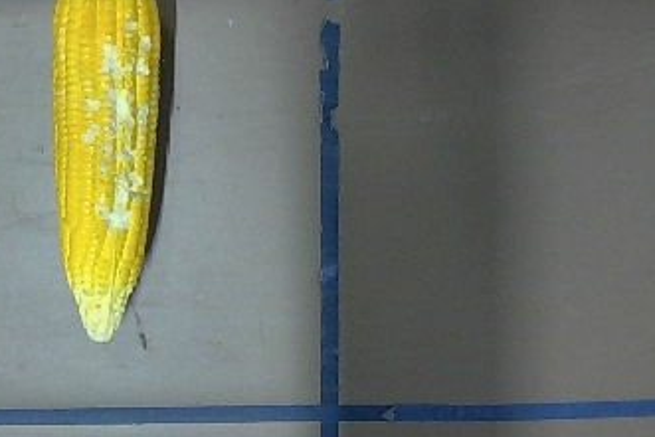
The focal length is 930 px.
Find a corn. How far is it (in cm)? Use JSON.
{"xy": [105, 54], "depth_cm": 42.8}
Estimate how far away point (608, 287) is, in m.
0.498
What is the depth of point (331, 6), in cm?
46.7
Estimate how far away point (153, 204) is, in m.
0.493
